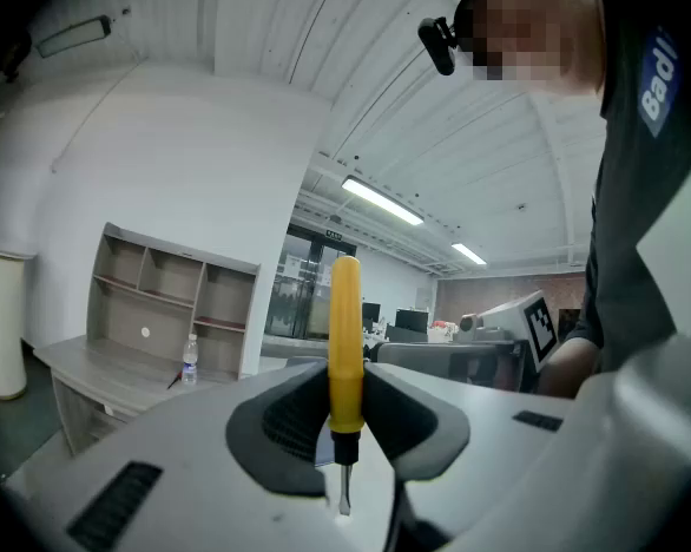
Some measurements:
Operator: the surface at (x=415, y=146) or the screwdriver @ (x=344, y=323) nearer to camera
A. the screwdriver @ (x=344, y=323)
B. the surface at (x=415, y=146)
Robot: A
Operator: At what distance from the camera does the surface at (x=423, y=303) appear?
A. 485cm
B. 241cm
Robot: A
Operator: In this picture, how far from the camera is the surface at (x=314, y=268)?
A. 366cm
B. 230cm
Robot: A
